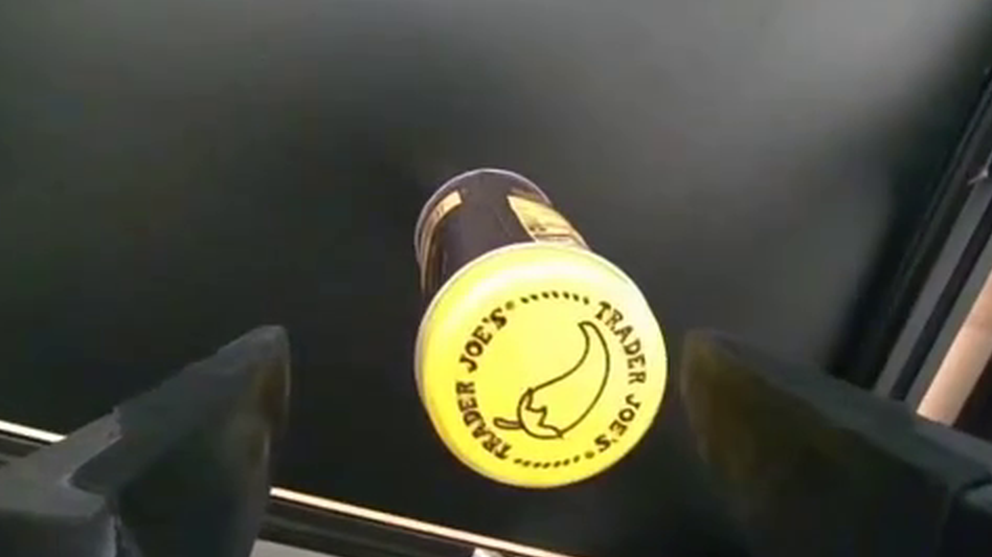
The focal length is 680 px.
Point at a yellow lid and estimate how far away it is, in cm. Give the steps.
Pixel: (540, 342)
Endpoints: (431, 419), (650, 309)
Span in pixels = sqrt((650 - 431)**2 + (419 - 309)**2) = 245 px
True span ~ 4.8 cm
Depth = focal length * true span / span in pixels = 680 * 4.8 / 245 = 13.3 cm
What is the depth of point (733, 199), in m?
0.24
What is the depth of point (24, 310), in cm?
24.6
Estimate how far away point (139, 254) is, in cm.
24.1
